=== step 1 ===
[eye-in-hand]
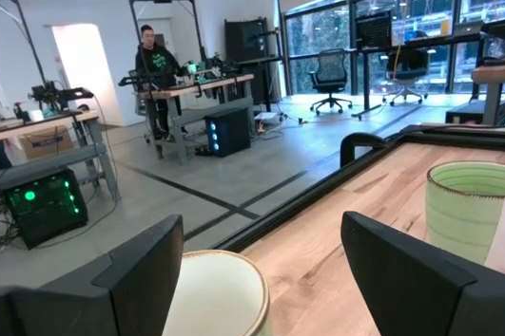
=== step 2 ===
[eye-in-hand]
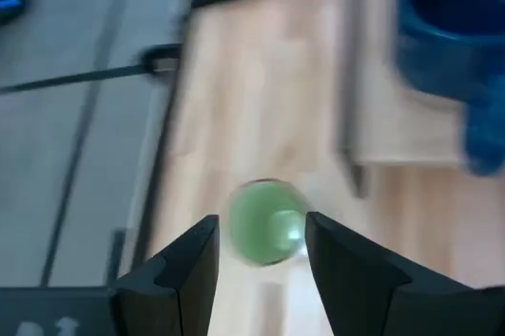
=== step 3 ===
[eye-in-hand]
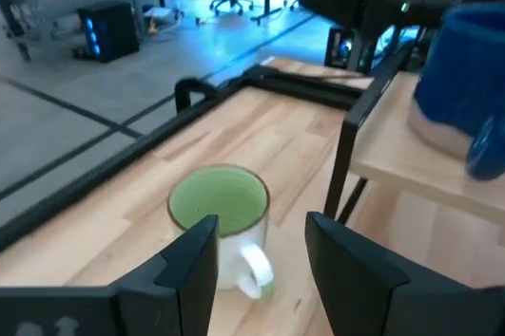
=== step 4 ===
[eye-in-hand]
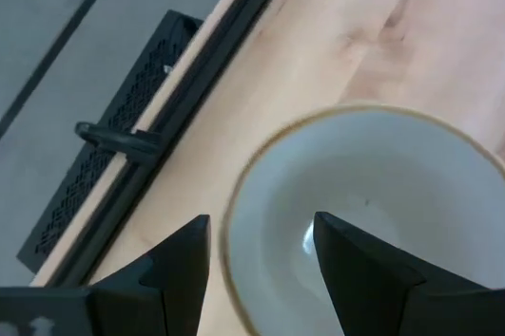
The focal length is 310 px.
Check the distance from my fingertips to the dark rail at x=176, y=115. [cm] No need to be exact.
16 centimeters
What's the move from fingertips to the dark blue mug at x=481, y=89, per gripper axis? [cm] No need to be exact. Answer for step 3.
15 centimeters to the right / 4 centimeters up / 11 centimeters forward
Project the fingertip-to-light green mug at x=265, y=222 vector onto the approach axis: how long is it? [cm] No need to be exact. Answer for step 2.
19 centimeters
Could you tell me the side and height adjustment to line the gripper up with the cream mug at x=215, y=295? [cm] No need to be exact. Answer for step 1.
2 centimeters to the left / 8 centimeters down
